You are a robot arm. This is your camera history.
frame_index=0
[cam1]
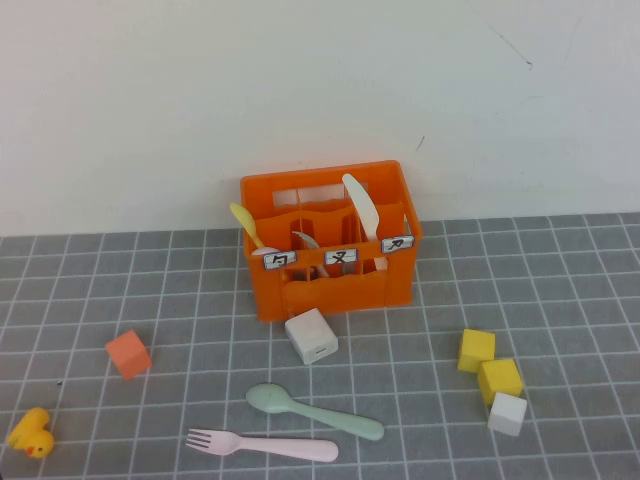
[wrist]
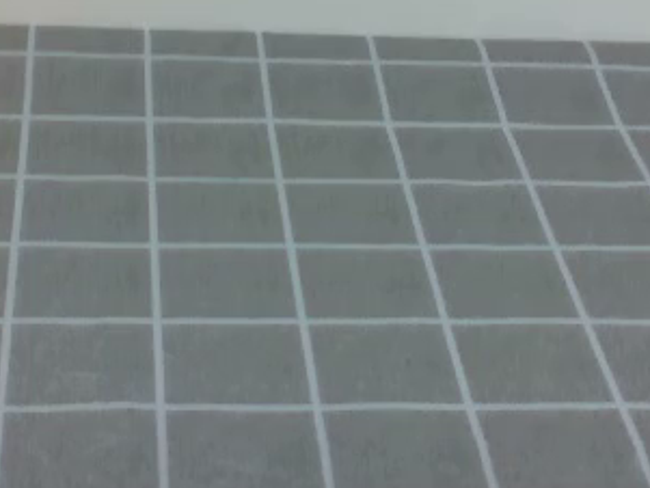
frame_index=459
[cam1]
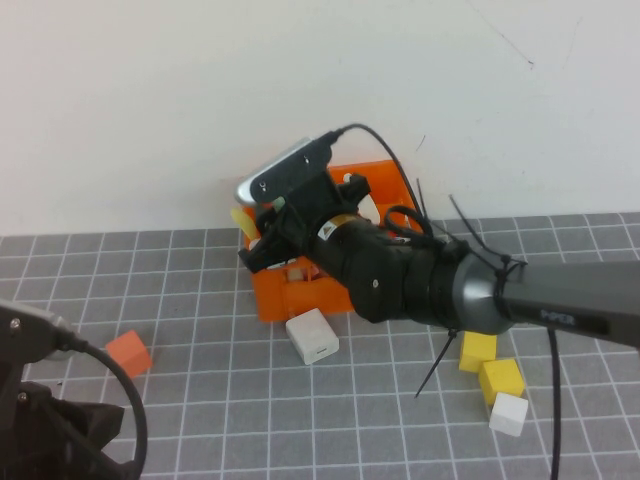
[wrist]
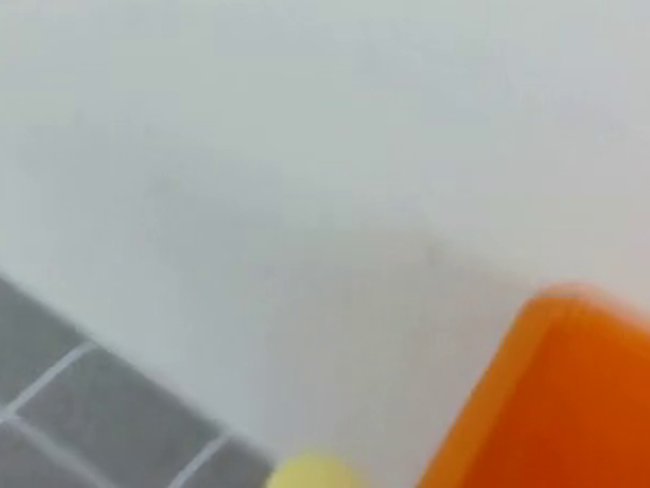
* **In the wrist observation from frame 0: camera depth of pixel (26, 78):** 54.2 cm
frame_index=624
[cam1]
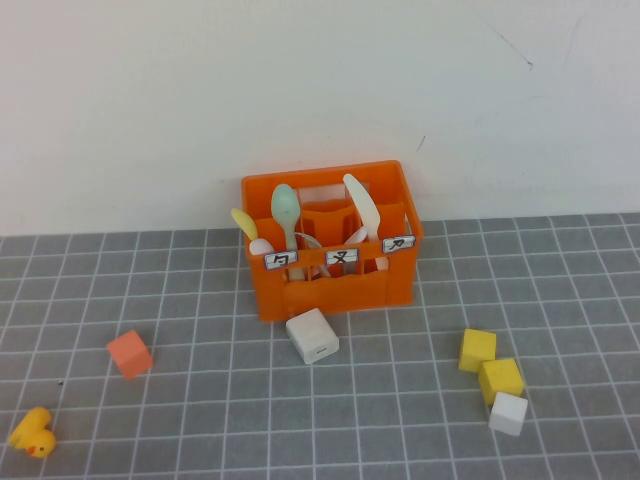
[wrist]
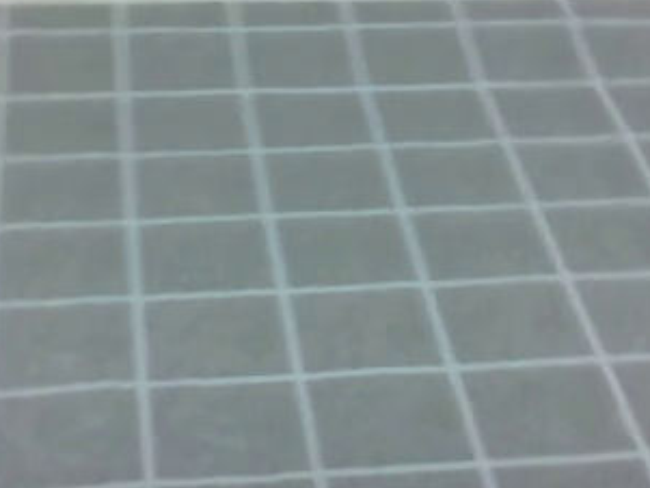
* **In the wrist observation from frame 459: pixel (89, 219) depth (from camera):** 33.8 cm
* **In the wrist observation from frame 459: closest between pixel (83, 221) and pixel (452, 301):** pixel (452, 301)
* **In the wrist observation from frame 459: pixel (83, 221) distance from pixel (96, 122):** 3.7 cm
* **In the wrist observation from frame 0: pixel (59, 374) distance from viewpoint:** 41.5 cm
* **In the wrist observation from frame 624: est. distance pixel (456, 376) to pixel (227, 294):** 8.2 cm
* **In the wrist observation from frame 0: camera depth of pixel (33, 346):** 42.3 cm
